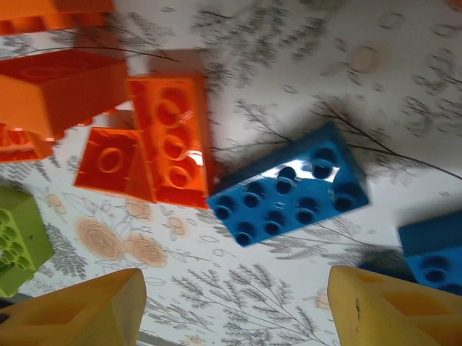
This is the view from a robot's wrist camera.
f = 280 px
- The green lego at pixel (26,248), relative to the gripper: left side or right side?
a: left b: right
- a
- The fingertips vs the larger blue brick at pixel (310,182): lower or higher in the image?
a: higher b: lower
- b
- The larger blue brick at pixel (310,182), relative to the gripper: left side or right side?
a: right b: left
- a
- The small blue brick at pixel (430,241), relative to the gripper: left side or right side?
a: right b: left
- a
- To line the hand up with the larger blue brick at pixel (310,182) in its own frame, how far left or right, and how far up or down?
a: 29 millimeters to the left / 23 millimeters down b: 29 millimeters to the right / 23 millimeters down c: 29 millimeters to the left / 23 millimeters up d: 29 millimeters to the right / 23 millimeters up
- d
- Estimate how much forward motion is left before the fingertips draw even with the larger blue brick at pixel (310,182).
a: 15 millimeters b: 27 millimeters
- b
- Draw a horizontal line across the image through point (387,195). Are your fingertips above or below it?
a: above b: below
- b
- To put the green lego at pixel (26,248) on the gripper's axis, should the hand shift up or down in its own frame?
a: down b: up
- a
